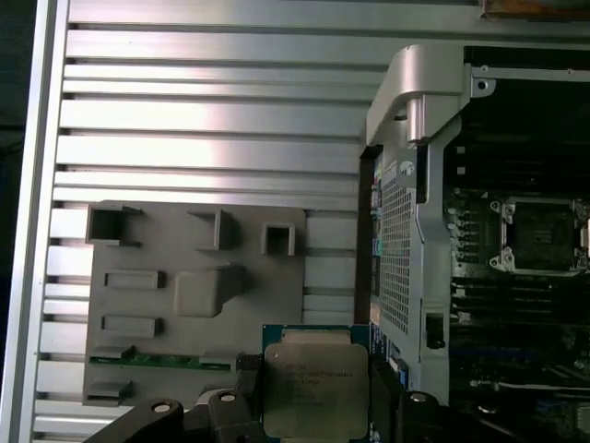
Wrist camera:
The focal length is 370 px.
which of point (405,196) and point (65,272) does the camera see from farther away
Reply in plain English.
Point (65,272) is farther.

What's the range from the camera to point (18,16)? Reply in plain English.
That's 133.3 cm.

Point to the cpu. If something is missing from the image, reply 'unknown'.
(314,389)

